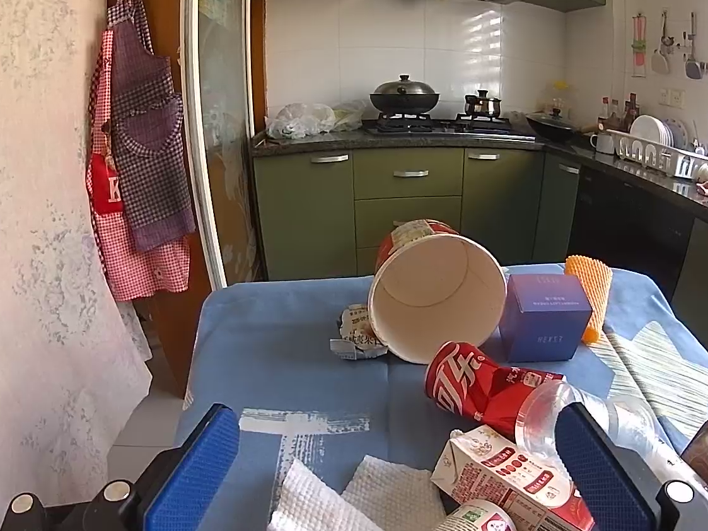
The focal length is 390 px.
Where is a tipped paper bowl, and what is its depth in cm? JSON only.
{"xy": [433, 297], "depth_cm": 43.1}
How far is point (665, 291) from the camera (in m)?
0.98
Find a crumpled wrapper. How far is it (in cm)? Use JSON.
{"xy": [357, 335], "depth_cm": 38.1}
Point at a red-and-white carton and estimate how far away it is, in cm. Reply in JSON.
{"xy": [515, 487], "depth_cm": 20.3}
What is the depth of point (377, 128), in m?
1.65
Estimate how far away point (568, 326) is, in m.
0.35
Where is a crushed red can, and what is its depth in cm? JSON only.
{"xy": [477, 392], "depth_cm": 28.3}
